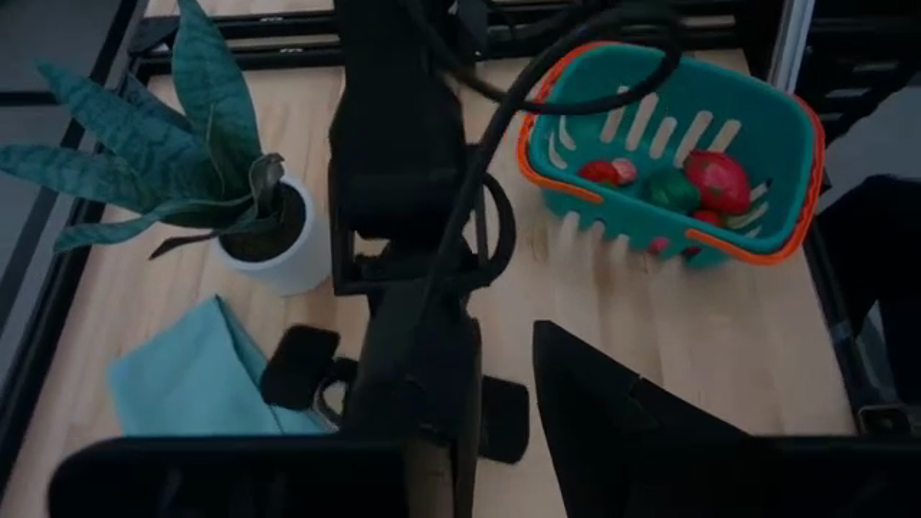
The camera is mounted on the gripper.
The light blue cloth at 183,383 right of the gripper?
nope
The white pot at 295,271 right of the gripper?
nope
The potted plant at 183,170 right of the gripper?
nope
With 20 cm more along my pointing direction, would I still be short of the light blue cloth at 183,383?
yep
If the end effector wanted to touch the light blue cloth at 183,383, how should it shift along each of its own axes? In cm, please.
left: 26.5 cm; down: 18.9 cm; forward: 25.8 cm
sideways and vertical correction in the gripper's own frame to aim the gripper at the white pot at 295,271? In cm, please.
left: 16.2 cm; down: 9.3 cm
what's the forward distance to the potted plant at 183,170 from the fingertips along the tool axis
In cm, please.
22.5 cm
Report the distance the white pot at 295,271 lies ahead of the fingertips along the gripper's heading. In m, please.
0.293 m
